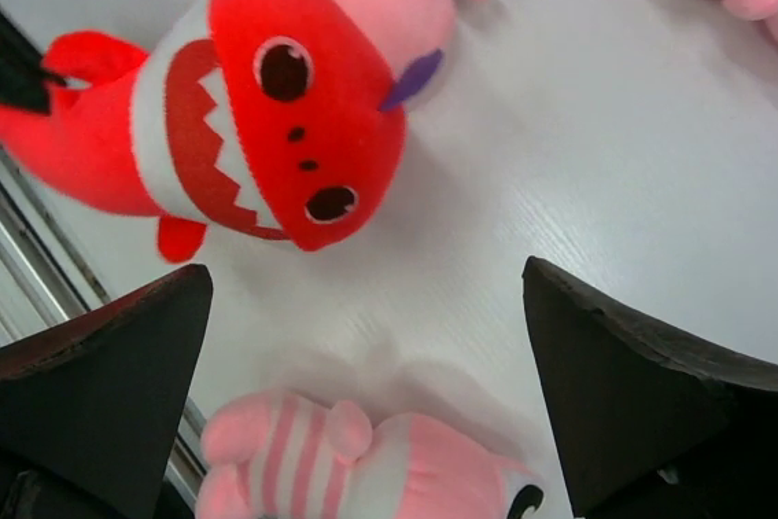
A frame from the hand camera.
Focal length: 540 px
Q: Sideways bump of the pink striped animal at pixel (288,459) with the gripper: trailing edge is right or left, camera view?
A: right
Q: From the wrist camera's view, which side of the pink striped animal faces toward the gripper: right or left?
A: right
